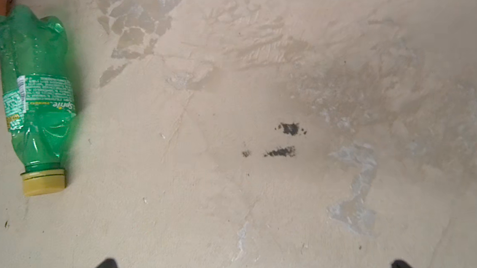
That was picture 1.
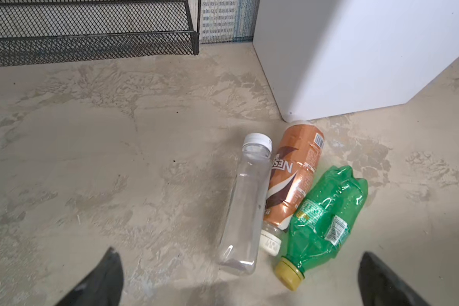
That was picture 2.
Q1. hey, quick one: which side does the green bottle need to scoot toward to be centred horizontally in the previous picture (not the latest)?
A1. Right.

